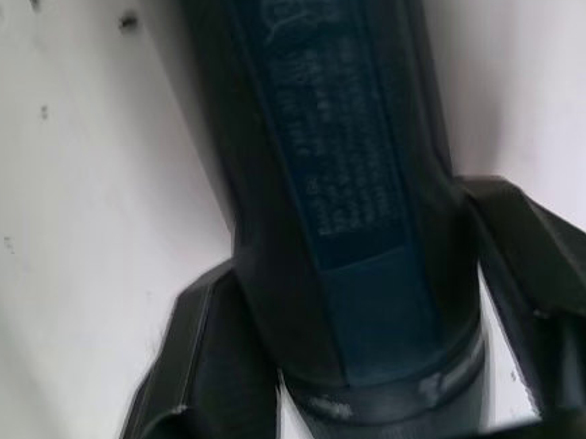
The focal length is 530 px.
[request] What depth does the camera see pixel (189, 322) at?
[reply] Close to 7.7cm.
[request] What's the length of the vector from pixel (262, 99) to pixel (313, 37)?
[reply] About 1.0cm.
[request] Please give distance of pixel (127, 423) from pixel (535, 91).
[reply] My estimate is 8.2cm.
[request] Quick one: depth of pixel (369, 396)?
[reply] Somewhere near 8.2cm.
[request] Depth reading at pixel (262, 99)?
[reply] Approximately 6.4cm.
